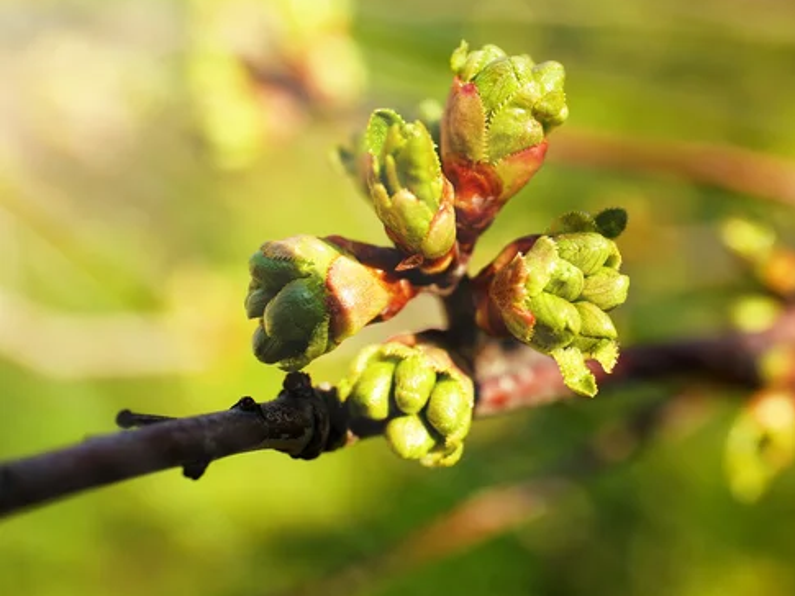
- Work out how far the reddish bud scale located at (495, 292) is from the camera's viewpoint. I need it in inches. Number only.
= 4.1
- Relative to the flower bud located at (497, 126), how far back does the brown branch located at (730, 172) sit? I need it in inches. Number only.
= 3.8
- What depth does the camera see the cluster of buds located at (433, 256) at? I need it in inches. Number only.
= 4.0
